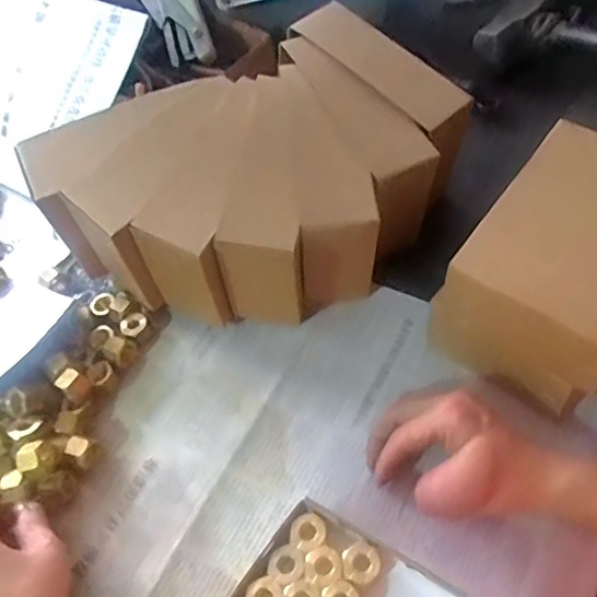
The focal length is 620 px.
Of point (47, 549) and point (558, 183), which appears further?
point (558, 183)

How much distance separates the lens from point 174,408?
0.493 metres

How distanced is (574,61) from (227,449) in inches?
19.30

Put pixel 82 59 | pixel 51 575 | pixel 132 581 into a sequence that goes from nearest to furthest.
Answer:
pixel 51 575 → pixel 132 581 → pixel 82 59

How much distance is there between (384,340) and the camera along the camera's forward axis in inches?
19.71

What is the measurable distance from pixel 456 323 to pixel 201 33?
434 mm

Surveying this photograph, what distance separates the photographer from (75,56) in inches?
22.90

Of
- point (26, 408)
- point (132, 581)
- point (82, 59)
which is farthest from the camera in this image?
point (82, 59)

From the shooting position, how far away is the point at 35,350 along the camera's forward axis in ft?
1.683

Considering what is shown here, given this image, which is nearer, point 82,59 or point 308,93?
point 308,93

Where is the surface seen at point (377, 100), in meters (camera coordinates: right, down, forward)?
(0.061, -0.149, 0.472)

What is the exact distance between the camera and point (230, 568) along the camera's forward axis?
0.417 m

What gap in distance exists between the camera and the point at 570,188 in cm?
42.4

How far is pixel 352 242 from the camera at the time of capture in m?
0.447

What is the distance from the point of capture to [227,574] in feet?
1.360

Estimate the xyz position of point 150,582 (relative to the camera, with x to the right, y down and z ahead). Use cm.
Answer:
(-9.9, 19.2, 42.1)

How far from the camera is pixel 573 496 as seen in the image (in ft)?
1.238

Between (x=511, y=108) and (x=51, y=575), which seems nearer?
(x=51, y=575)

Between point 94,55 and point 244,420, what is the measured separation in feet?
1.145

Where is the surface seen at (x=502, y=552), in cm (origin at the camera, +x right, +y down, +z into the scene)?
(13.6, 17.0, 39.7)

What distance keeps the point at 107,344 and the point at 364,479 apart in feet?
0.768

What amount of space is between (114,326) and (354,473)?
23.6cm

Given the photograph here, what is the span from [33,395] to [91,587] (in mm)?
144
